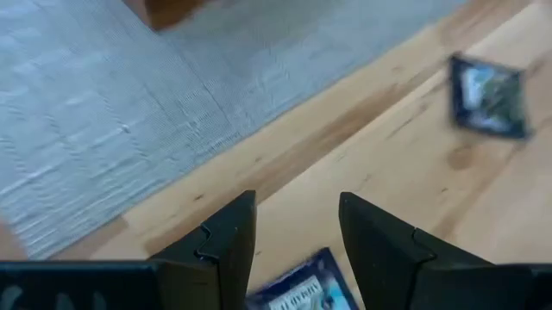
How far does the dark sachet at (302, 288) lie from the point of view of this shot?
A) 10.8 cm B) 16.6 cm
B) 16.6 cm
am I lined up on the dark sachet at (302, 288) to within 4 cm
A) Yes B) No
B) No
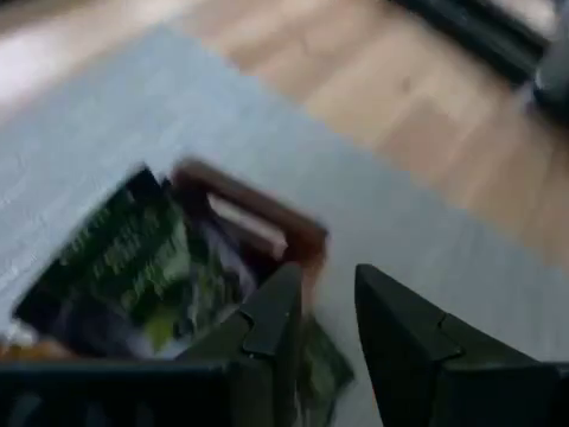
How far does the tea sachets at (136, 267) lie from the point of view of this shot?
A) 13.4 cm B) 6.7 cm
A) 13.4 cm
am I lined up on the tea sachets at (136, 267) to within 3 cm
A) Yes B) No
B) No
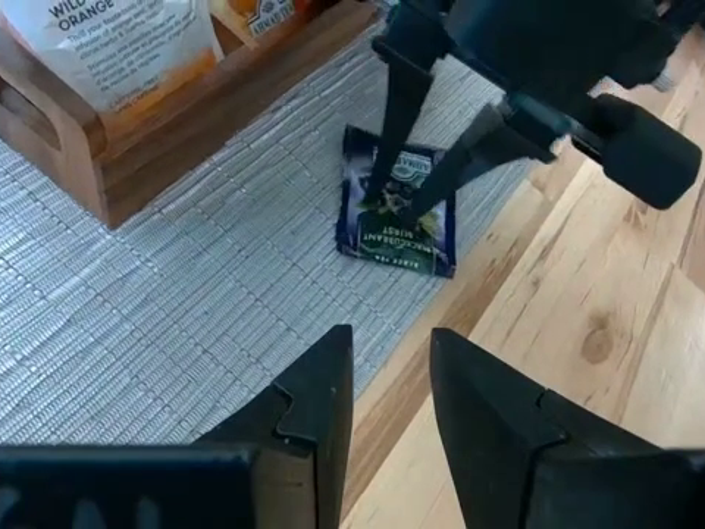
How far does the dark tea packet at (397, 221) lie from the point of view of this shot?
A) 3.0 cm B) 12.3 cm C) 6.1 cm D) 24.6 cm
D) 24.6 cm
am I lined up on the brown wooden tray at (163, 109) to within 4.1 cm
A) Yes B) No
B) No
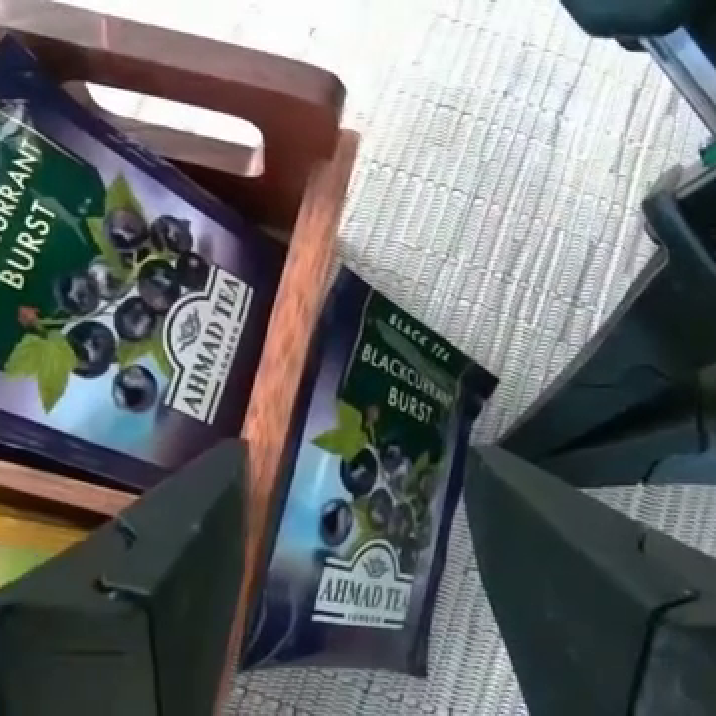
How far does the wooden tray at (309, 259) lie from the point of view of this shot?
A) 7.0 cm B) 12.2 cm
B) 12.2 cm
